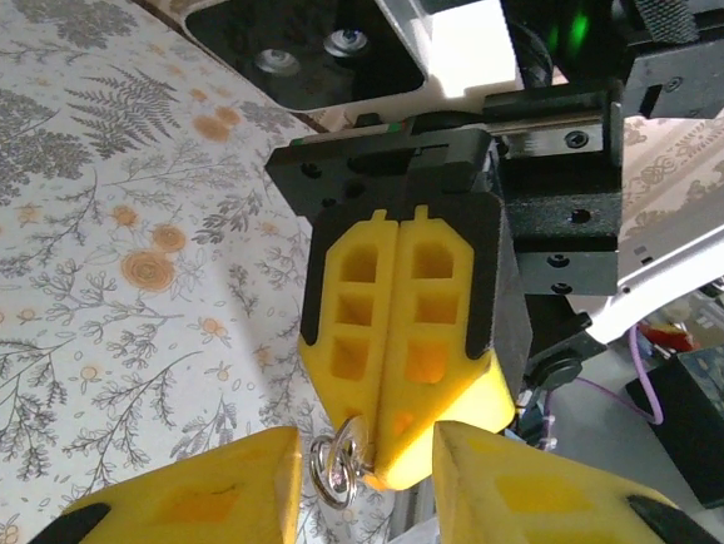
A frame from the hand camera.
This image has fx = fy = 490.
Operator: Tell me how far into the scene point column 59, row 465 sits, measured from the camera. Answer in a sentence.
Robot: Point column 59, row 465 appears at a camera distance of 27.2 cm.
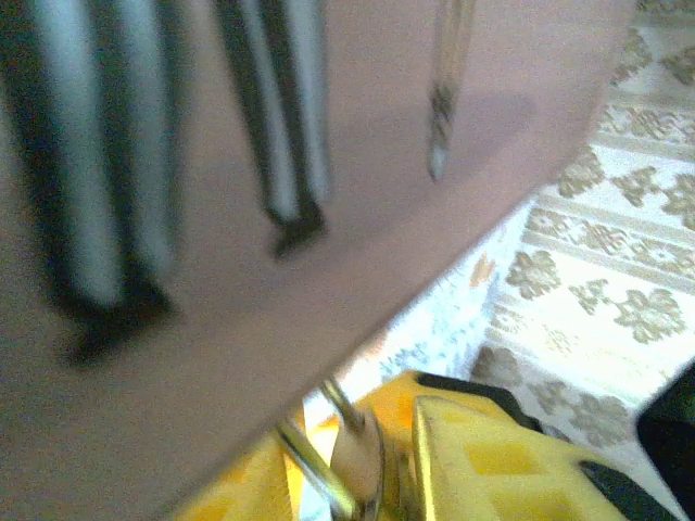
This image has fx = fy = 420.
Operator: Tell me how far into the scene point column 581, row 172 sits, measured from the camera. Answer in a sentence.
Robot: Point column 581, row 172 appears at a camera distance of 53.0 cm.
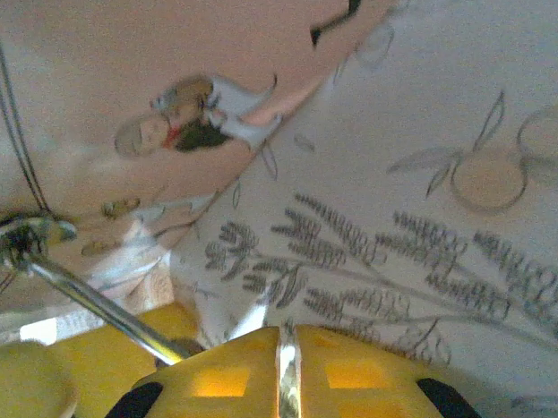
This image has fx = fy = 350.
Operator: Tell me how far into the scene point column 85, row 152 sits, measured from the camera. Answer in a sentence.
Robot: Point column 85, row 152 appears at a camera distance of 6.7 cm.
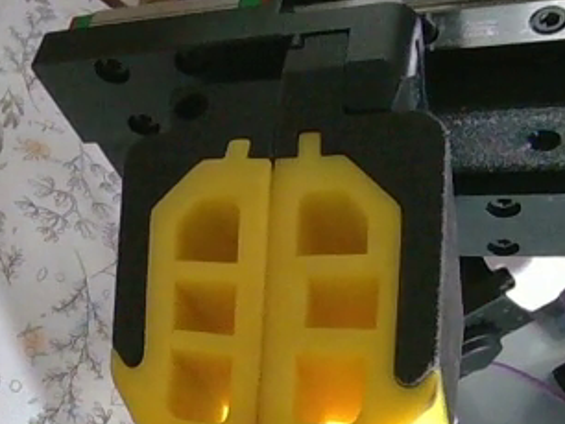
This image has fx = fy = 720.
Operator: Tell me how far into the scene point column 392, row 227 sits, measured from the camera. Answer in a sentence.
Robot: Point column 392, row 227 appears at a camera distance of 10.4 cm.
